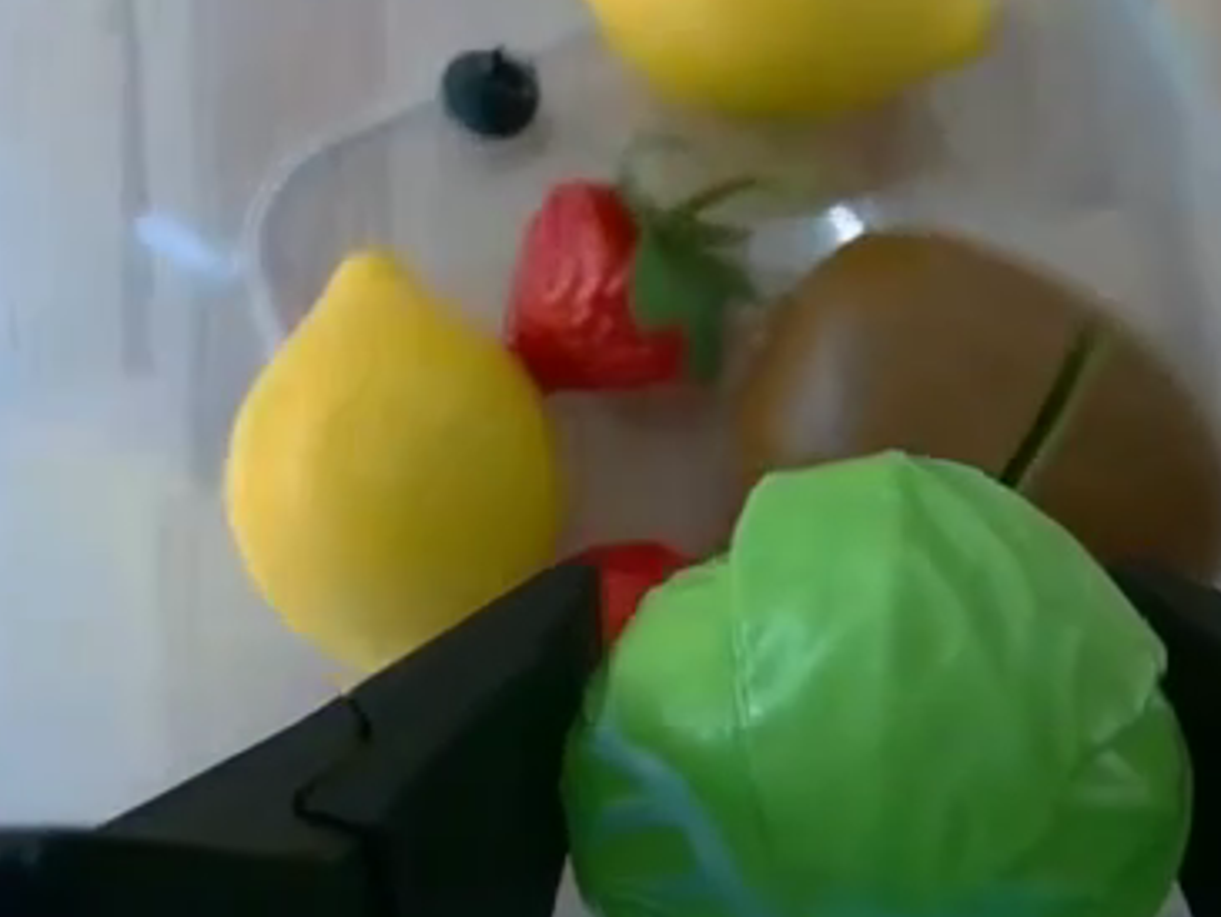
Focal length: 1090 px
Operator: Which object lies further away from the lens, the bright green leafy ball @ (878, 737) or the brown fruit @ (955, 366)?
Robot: brown fruit
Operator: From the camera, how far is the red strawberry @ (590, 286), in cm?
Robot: 14.4
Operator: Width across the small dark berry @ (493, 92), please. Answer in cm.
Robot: 1.5
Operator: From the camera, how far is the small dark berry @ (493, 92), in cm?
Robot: 16.9
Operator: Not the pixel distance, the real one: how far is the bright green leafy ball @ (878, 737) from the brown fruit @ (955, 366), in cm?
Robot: 6.0
